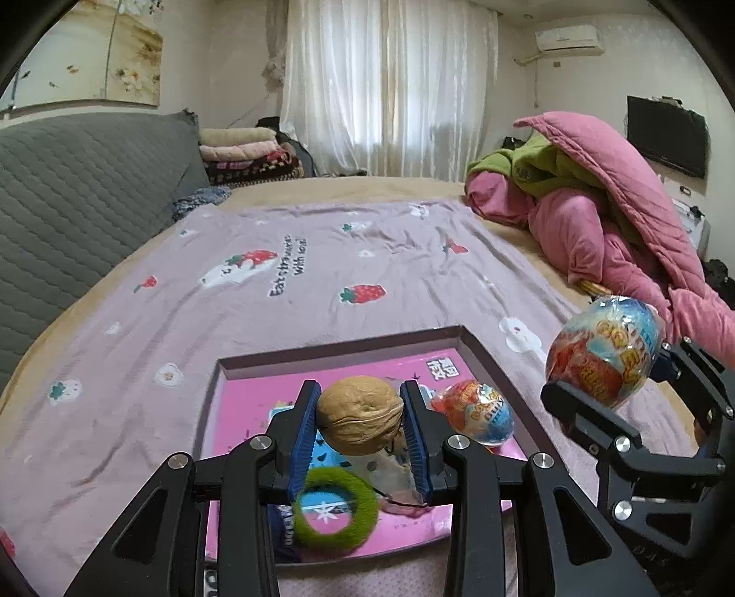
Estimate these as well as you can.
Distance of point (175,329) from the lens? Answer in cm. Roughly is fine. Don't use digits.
thirty-six centimetres
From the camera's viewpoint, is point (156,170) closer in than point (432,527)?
nope
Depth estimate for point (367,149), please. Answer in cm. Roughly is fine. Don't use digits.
two hundred thirty-six centimetres
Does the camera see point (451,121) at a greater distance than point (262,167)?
yep
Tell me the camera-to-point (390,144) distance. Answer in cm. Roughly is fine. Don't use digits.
two hundred thirty-four centimetres
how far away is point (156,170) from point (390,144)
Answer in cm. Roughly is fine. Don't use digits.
two hundred twelve centimetres
